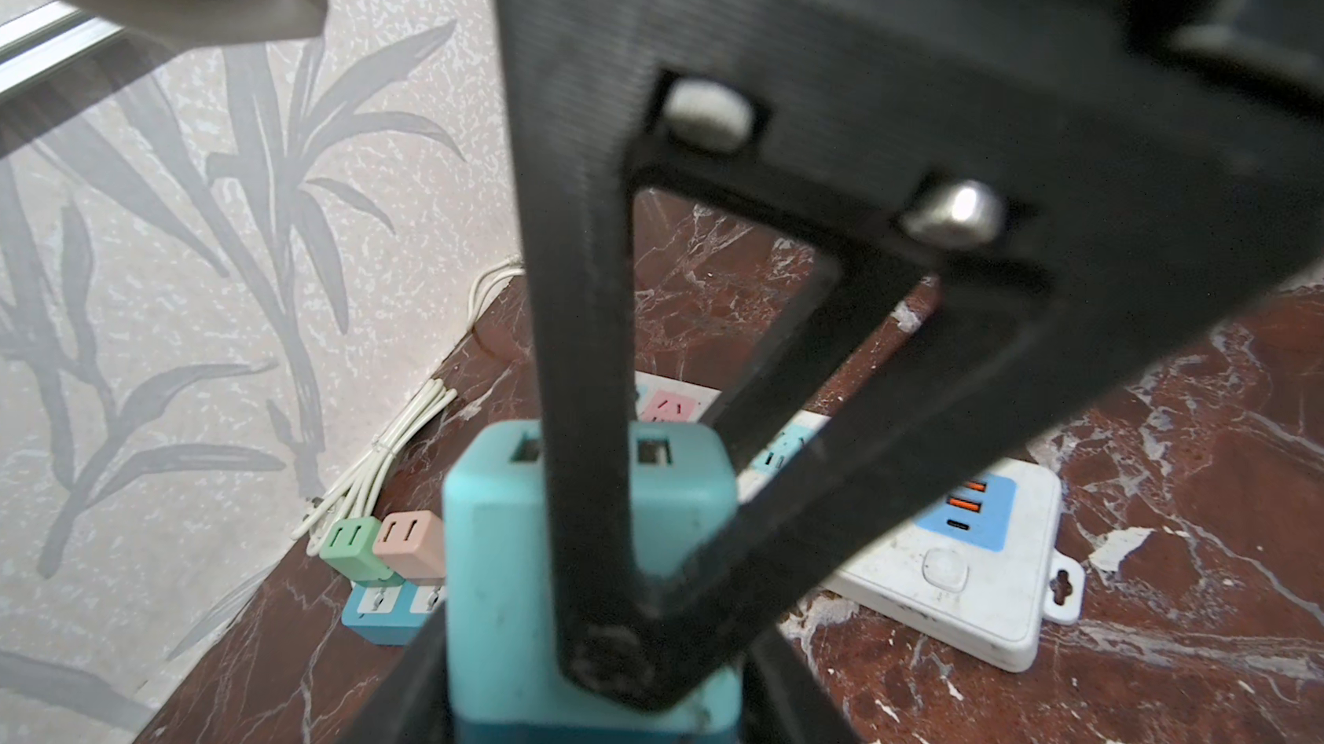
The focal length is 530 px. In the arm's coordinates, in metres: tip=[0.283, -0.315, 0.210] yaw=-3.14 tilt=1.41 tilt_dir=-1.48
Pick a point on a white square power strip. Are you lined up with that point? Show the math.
White square power strip: pixel (968, 573)
Going straight down, the gripper lands at: (597, 632)
Offset right in the image ≈ 0.086 m
Offset up in the image ≈ 0.073 m
Image right, in the arm's axes = (cos(yaw), sin(yaw)) = (cos(-3.14), sin(-3.14)) = (-1.000, -0.002)
Image up, in the arm's axes = (-sin(yaw), cos(yaw)) = (0.002, -1.000)
Move = offset right × image right + offset up × image up = 0.086 × (-1.000, -0.002) + 0.073 × (0.002, -1.000) = (-0.086, -0.073) m
Target = tip + move = (0.283, -0.315) + (-0.086, -0.073) = (0.197, -0.388) m
Length of the move = √((-0.086)² + (-0.073)²) = 0.113 m
Lined up (within 0.02 m)? 0.113 ≥ 0.02, so no
